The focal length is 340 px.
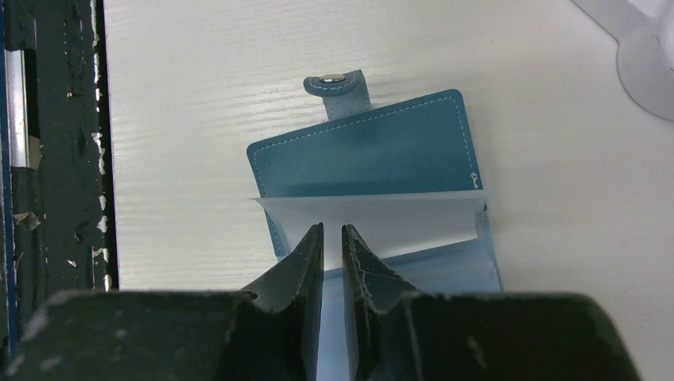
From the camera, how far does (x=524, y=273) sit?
163 millimetres

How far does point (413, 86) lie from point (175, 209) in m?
0.14

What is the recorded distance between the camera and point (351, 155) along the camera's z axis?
162 millimetres

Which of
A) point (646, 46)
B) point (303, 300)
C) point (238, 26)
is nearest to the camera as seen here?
point (303, 300)

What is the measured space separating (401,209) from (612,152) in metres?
0.10

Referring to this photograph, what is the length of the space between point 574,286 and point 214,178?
0.612 ft

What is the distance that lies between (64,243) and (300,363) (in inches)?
7.67

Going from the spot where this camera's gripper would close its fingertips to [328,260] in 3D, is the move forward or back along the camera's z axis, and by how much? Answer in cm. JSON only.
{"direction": "forward", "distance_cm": 2.3}

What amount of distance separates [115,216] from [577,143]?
243 millimetres

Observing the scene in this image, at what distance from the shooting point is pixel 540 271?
0.16 m

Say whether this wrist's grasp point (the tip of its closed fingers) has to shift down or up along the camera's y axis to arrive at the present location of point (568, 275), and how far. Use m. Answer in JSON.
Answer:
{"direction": "down", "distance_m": 0.023}

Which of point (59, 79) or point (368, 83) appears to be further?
point (59, 79)

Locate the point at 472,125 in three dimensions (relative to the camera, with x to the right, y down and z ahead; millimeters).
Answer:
(67, -32, 168)

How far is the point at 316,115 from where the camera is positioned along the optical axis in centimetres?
17.9

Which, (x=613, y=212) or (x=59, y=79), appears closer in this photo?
(x=613, y=212)

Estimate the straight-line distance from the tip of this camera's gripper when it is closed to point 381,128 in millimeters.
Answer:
53

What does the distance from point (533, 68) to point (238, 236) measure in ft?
0.56

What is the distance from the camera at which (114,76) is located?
0.639ft

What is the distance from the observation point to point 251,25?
18.5 centimetres

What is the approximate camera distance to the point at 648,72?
146 millimetres

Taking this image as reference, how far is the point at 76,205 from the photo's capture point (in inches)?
7.66

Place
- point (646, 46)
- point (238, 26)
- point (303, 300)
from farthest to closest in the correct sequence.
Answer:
point (238, 26)
point (646, 46)
point (303, 300)

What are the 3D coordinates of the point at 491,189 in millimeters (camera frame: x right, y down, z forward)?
(76, -1, 166)

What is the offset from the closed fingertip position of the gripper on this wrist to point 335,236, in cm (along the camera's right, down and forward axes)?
(0.2, 0.5, 2.1)

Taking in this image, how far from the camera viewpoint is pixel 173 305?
0.03 meters

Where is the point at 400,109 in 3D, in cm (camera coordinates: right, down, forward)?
(3.0, -3.8, 15.9)
